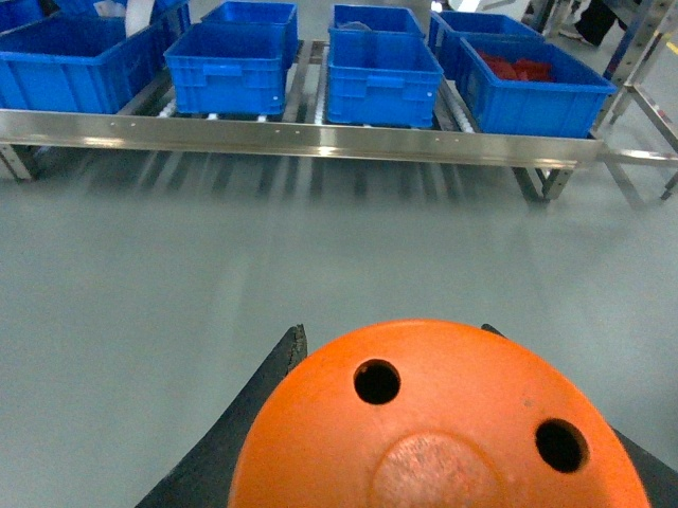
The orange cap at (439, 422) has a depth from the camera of 7.1 centimetres.
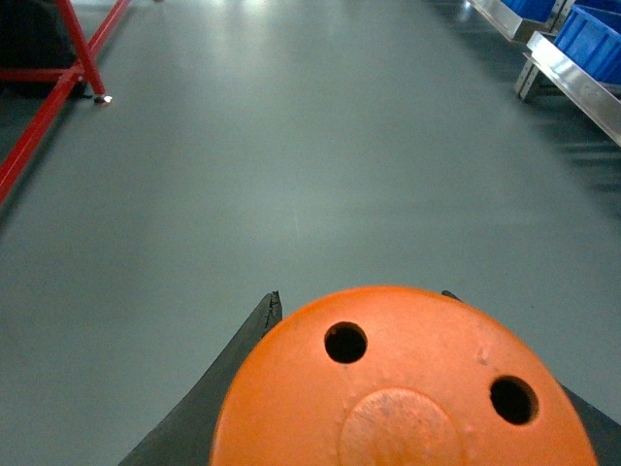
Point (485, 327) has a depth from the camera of 7.0 centimetres.
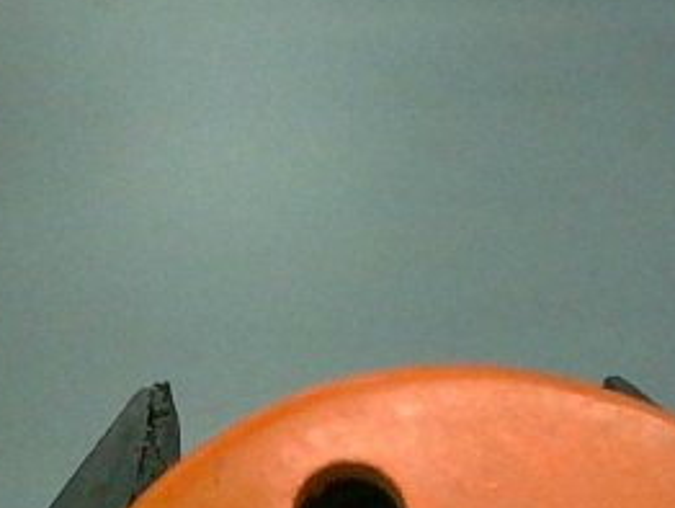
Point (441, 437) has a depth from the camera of 7.4 centimetres.
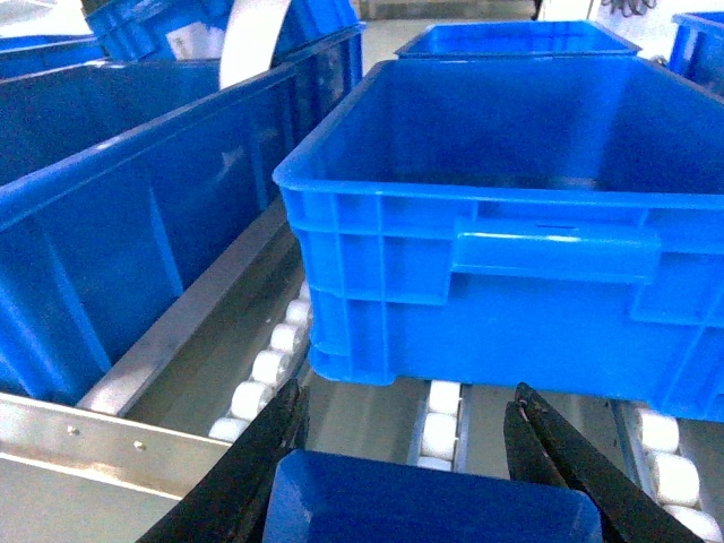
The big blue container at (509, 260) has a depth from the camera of 24.3 centimetres.
